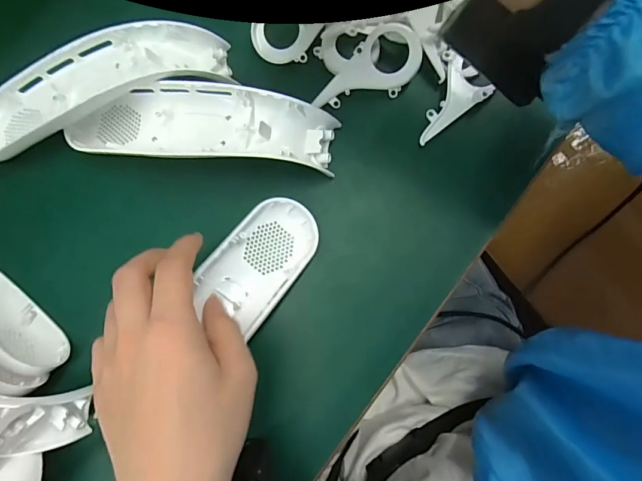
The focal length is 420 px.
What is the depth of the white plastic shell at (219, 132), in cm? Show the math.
Opposite edges: (64, 129), (330, 156)
Physical size ≈ 19.0 cm
Size in the image = √((330 - 64)² + (156 - 129)²) = 267 px
Distance from the camera = focal length · physical size / size in the image = 420 · 19.0 / 267 = 29.9 cm
